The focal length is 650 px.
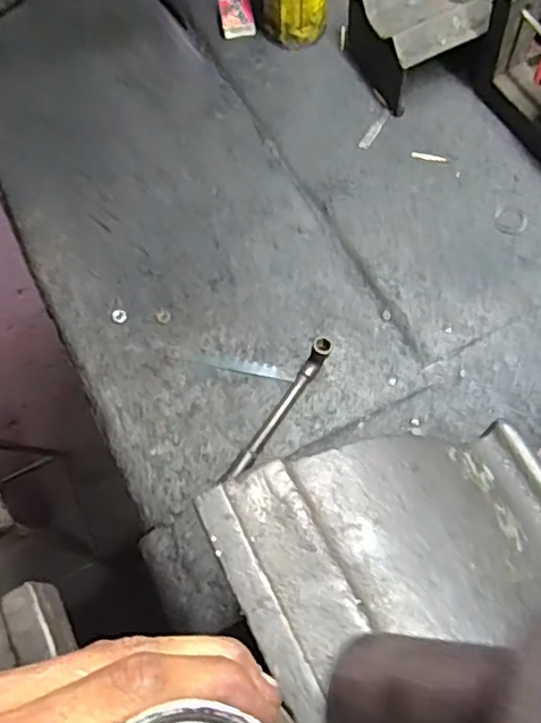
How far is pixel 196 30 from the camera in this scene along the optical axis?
0.794 meters

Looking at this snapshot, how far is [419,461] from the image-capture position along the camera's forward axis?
1.080ft

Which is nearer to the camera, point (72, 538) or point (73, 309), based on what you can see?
point (73, 309)

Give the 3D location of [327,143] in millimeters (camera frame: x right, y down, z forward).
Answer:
(63, -241, 709)

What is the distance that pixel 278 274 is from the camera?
0.658 m

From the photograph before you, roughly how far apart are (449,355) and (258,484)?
1.200 feet

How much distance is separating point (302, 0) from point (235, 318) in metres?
0.371

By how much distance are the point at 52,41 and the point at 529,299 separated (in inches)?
25.72

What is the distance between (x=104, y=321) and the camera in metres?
0.639

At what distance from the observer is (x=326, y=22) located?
2.564 feet

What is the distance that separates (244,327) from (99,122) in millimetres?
324

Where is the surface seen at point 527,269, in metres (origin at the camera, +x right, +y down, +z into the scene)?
(0.258, -0.092, 0.642)

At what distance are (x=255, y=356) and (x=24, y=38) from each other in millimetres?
541

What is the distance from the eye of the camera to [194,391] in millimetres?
607

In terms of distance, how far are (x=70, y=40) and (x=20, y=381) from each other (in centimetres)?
92.5

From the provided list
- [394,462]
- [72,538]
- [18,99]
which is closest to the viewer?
[394,462]

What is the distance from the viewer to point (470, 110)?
0.718 m

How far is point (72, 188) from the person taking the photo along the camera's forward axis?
715 mm

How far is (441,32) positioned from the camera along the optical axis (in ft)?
2.143

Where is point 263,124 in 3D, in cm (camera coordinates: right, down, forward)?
(-0.8, -26.8, 72.5)

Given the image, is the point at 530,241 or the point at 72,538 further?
the point at 72,538

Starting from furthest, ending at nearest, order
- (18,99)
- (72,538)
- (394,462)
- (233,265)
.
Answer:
(72,538) → (18,99) → (233,265) → (394,462)

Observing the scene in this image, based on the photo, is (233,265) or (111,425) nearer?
(111,425)
